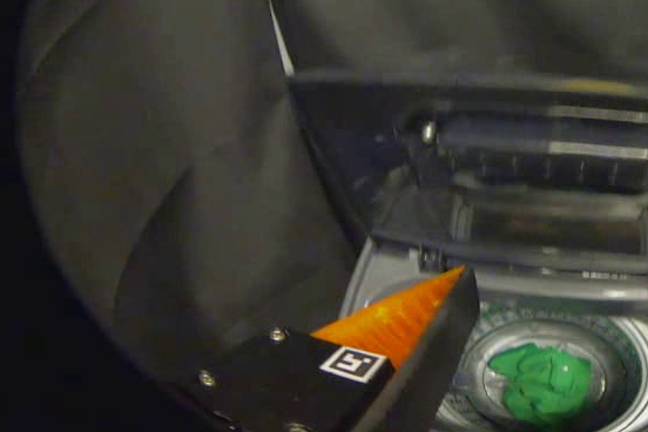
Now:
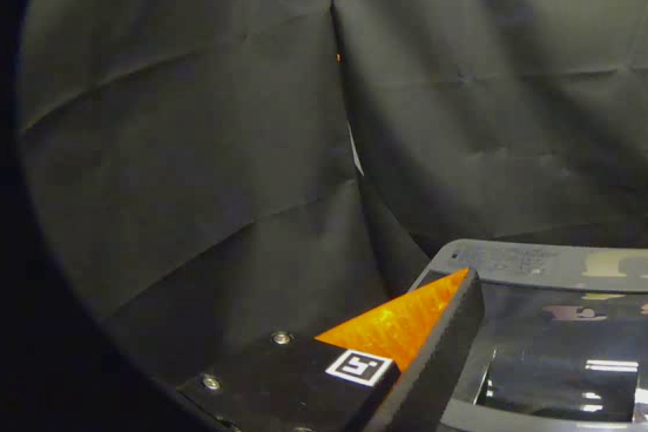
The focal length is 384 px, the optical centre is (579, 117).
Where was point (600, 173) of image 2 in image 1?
[560, 78]
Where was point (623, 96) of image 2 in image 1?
out of view
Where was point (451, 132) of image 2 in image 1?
[395, 34]
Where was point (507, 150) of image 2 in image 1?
[459, 52]
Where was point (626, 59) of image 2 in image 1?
out of view
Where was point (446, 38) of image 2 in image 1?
out of view
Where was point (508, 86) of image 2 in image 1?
out of view
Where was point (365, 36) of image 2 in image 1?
out of view
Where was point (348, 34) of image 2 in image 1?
out of view
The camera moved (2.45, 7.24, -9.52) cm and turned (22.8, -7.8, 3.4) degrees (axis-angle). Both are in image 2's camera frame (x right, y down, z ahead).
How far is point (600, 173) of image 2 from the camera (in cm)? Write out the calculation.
Same point in image 1: (560, 78)
Lens distortion: too large to triangulate
Depth by eye ≈ 83.2 cm
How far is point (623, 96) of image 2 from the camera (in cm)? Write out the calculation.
Same point in image 1: out of view, so can't triangulate
Depth by eye ≈ 78.6 cm
